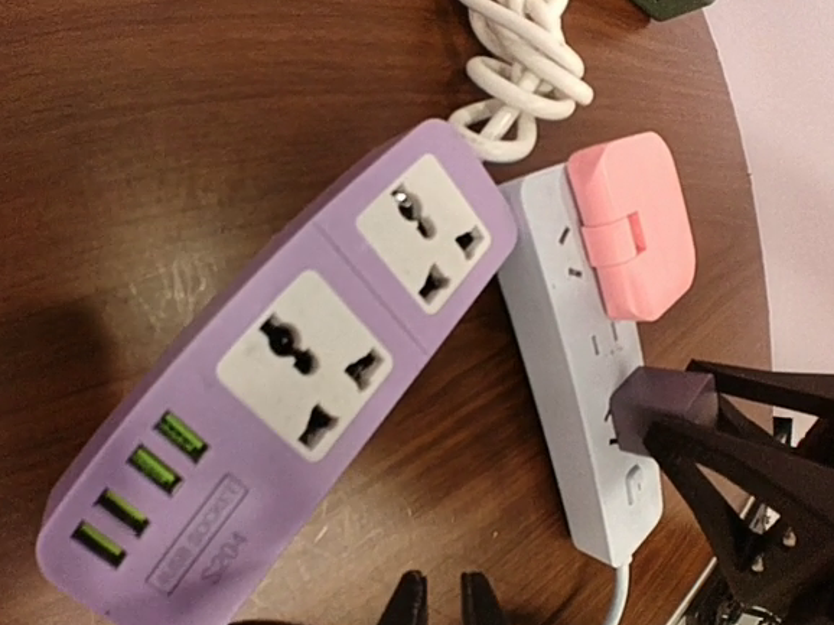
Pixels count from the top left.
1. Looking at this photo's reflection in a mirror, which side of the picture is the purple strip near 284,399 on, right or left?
right
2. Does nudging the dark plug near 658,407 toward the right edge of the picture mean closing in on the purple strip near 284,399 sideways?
no
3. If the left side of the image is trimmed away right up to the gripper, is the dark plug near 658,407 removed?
no
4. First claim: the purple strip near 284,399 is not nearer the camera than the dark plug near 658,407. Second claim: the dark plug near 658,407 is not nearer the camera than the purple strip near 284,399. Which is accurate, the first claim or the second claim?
the second claim
